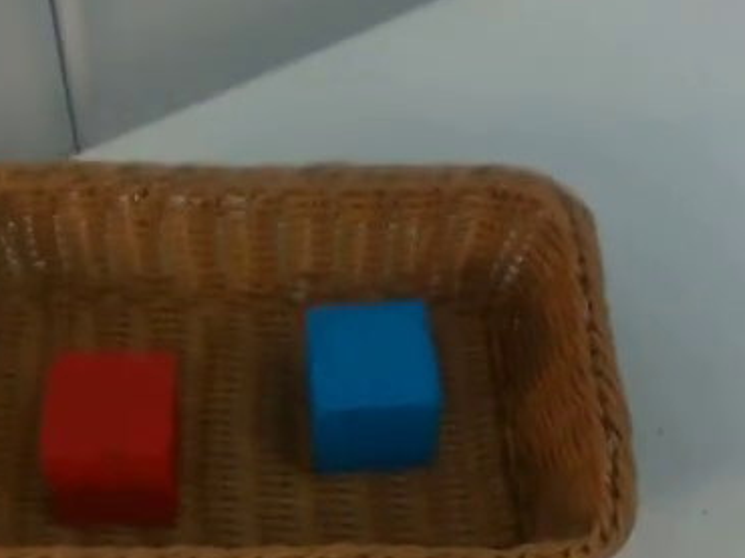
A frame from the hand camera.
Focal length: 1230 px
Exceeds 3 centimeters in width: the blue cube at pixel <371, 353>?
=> Yes.
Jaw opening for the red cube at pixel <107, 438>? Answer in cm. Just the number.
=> 5.0
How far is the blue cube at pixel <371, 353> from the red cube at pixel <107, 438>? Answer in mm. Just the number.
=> 108
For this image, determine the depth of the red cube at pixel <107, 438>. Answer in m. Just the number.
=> 0.461
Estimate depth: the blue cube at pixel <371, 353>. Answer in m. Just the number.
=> 0.484
